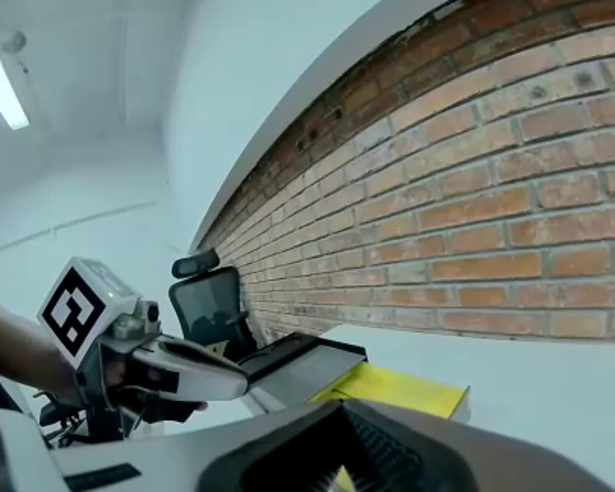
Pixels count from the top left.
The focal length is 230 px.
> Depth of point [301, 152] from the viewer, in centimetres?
I'd say 77.5 centimetres.
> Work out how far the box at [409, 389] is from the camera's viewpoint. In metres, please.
The depth is 0.286 metres.
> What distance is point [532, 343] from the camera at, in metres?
It's 0.277 metres away.
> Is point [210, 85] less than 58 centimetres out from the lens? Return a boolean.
False
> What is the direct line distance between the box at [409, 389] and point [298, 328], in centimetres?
Estimated: 80.0 centimetres.
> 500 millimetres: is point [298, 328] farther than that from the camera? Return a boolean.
True
